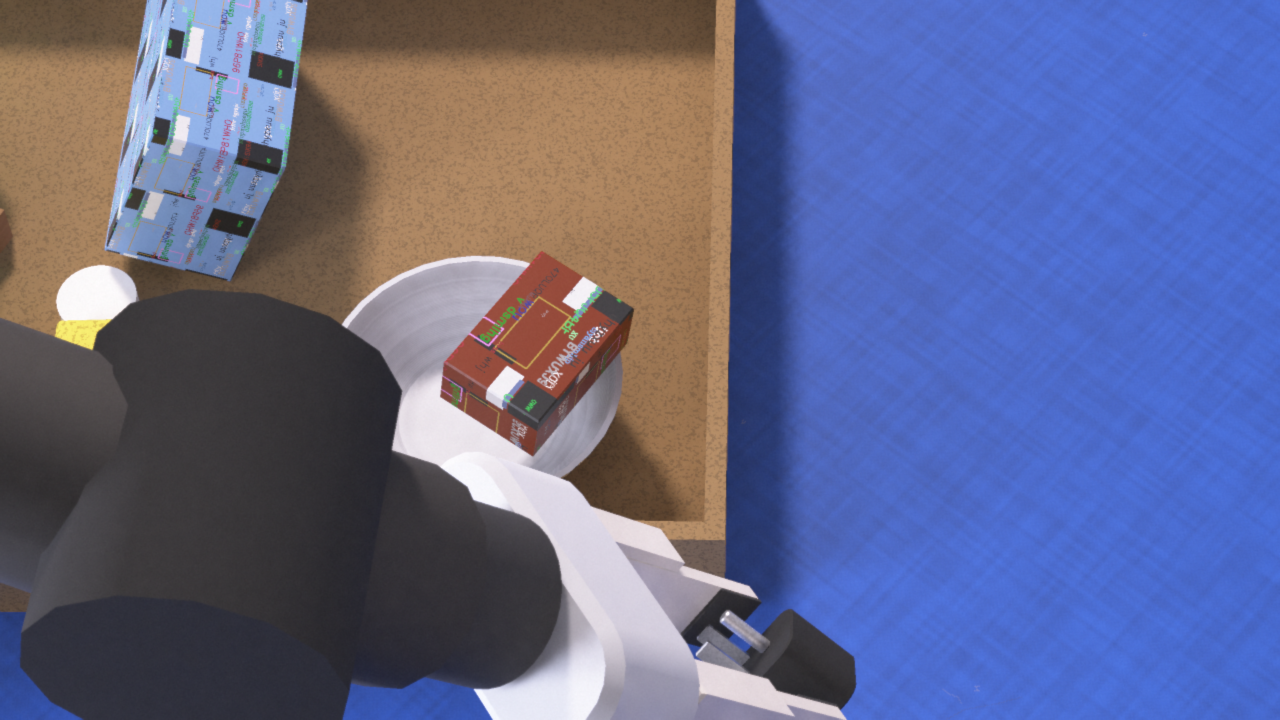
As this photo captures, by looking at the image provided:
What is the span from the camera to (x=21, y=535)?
2.327 ft

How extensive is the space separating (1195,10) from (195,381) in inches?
35.39

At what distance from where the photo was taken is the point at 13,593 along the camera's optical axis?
129.1 cm

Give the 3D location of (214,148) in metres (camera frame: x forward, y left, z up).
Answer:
(1.318, 0.196, 0.097)

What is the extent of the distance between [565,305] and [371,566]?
580 millimetres

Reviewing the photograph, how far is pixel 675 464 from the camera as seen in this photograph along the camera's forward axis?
52.73 inches

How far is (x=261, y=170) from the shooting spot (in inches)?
52.33

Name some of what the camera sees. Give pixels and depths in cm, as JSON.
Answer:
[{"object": "charger", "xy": [784, 656], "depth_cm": 90.5}]

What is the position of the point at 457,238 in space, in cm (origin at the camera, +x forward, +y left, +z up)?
(141.7, 9.0, 6.0)

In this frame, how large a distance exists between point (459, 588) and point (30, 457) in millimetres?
122

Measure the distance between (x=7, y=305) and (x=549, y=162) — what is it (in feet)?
0.909

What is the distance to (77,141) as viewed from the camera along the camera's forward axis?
1456 millimetres

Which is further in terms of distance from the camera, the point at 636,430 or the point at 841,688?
the point at 636,430

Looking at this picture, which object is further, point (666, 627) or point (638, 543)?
point (638, 543)

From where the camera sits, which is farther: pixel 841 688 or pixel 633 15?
pixel 633 15

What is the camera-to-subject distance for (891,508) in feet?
4.353

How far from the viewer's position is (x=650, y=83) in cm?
147.0

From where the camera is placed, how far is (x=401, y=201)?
1430 millimetres
